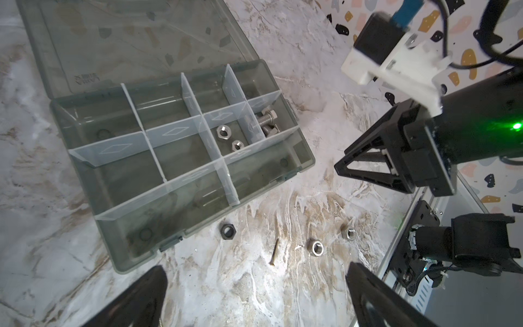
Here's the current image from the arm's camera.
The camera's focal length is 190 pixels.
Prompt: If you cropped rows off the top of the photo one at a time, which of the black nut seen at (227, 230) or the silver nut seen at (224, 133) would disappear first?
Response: the silver nut

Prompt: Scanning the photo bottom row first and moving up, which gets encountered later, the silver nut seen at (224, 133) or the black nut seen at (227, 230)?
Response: the silver nut

